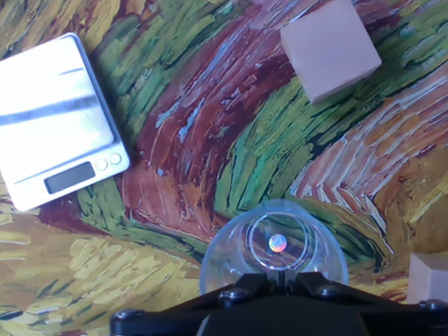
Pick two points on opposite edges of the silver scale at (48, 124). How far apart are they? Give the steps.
Actual span: about 12.3 cm
Edges: (19, 55), (74, 189)
Apparent span = sqrt((74 - 19)^2 + (189 - 55)^2) = 145 px
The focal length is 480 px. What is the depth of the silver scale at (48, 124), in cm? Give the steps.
Depth = focal length * actual span / apparent span = 480 * 12.3 / 145 = 40.7 cm
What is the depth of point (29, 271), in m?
0.42
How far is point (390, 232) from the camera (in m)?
0.42
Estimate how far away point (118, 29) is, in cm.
42.1
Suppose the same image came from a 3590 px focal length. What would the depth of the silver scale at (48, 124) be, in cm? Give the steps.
Depth = focal length * actual span / apparent span = 3590 * 12.3 / 145 = 304.5 cm
